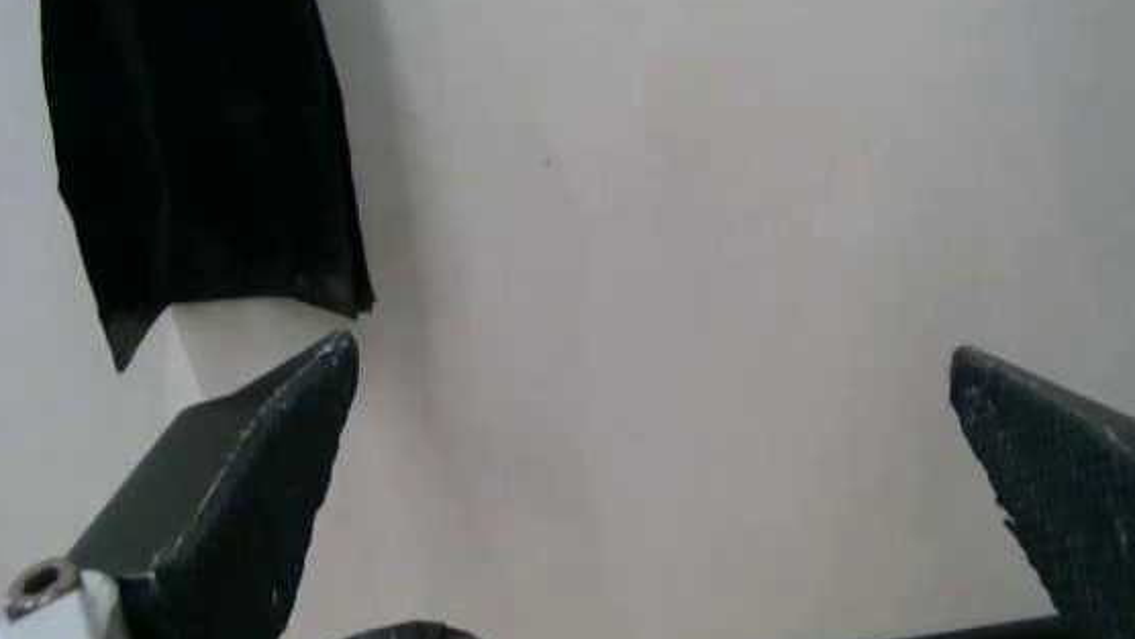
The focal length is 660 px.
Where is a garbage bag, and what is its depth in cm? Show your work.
Location: (192, 88)
Opposite edges: (49, 107), (324, 46)
Span in the image = √((324 − 49)² + (107 − 46)²) = 282 px
Real span ≈ 17.9 cm
Distance = focal length × real span ÷ span in the image = 660 × 17.9 ÷ 282 = 41.9 cm
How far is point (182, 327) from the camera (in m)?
0.574
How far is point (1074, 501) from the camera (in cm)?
8.9
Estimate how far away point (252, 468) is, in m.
0.087
